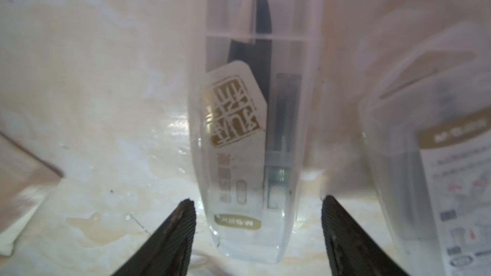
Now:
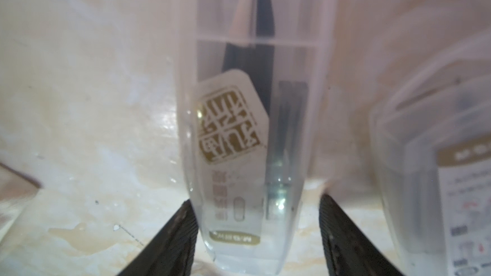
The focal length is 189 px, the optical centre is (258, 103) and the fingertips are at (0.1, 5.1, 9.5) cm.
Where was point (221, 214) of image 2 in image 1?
[225, 196]
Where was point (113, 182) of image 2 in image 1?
[128, 172]
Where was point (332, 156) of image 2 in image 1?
[328, 147]
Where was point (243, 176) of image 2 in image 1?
[244, 159]
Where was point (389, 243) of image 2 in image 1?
[388, 237]
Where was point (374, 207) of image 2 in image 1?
[371, 200]
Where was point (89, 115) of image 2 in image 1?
[111, 108]
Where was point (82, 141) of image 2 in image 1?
[103, 132]
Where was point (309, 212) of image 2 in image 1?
[308, 204]
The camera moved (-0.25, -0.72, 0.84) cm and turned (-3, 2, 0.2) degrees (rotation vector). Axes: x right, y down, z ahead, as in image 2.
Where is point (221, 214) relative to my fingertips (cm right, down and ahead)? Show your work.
Same point in image 1: (225, 196)
Lens distortion: small
With the camera's turn undone = (225, 196) rotated by (3, -2, -0.2) degrees = (219, 185)
Disparity in y = 185 − 214 = -29 px
Pixels from centre = 185 − 103 = 82 px
Depth = (focal length × move down − pixels from centre × move ahead) / disparity = (189 × (-0.72) − 82 × 0.84) / (-29) = (-136.08 − 68.88) / (-29) = -204.96 / (-29) = 7.1 cm
Right of the camera ≈ -1.4 cm
Down from the camera ≈ 3.9 cm
From the fingertips = (right, down, depth) − fingertips = (-1.4, 3.9, 7.1) − (0.1, 5.1, 9.5) = (-1.5, -1.2, -2.4) cm
Would the fingertips close on that exact spot? no
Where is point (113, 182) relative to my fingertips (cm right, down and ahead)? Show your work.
Same point in image 1: (128, 172)
Lens distortion: small
With the camera's turn undone = (128, 172) rotated by (3, -2, -0.2) degrees = (121, 163)
Disparity in y = 163 − 182 = -19 px
Pixels from centre = 163 − 103 = 60 px
Depth = (focal length × move down − pixels from centre × move ahead) / disparity = (189 × (-0.72) − 60 × 0.84) / (-19) = (-136.08 − 50.4) / (-19) = -186.48 / (-19) = 9.8 cm
Right of the camera ≈ -7.5 cm
Down from the camera ≈ 3.8 cm
From the fingertips = (right, down, depth) − fingertips = (-7.5, 3.8, 9.8) − (0.1, 5.1, 9.5) = (-7.6, -1.3, 0.3) cm
Would the fingertips close on that exact spot? no
